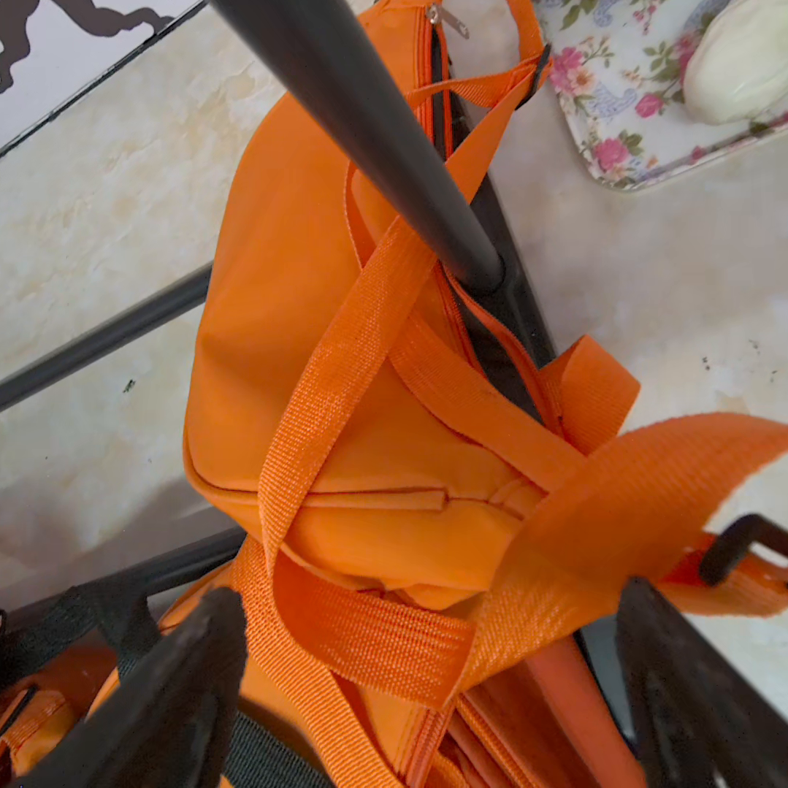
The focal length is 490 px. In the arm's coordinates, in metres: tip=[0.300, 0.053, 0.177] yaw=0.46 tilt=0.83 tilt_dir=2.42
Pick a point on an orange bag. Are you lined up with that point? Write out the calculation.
Orange bag: at (450, 527)
Spot straight below the gripper: (475, 588)
Error right in the picture ≈ -0.019 m
Error up in the picture ≈ 0.011 m
Picture right, in the arm's axes = (cos(yaw), sin(yaw)) = (cos(0.46), sin(0.46)) = (0.896, 0.444)
Picture up, in the arm's axes = (-sin(yaw), cos(yaw)) = (-0.444, 0.896)
Move = error right × picture right + error up × picture up = -0.019 × (0.896, 0.444) + 0.011 × (-0.444, 0.896) = (-0.022, 0.001) m
New position = tip + move = (0.300, 0.053) + (-0.022, 0.001) = (0.278, 0.054) m
Length of the move = √((-0.022)² + 0.001²) = 0.022 m
Lined up (within 0.02 m)? 0.022 ≥ 0.02, so no
